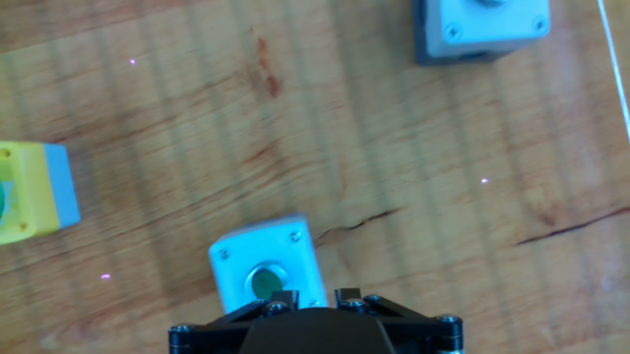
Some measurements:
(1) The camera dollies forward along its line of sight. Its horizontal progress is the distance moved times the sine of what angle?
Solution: 2°
